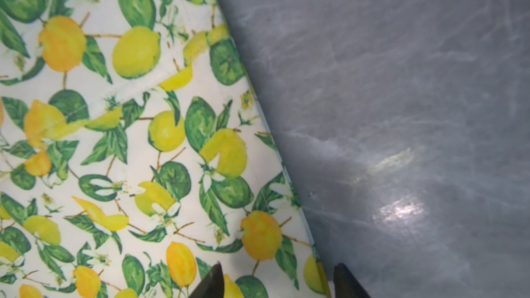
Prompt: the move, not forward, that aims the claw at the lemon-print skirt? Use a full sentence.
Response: The planar move that aligns the end effector with the lemon-print skirt is 2.8 inches left and 0.9 inches up.

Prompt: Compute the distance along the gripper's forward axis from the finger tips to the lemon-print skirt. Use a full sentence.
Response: The approach-axis offset between the TCP and the lemon-print skirt is 1.2 inches.

